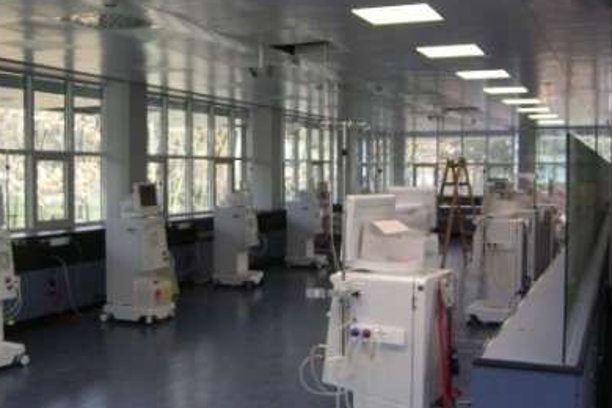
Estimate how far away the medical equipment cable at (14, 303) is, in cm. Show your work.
Endpoints: (21, 289), (5, 323)
True size ≈ 32.4 cm
Apparent size = √((21 - 5)² + (323 - 289)²) = 38 px
Focal length ≈ 730 px
Depth = focal length × true size / apparent size = 730 × 32.4 / 38 = 622.4 cm
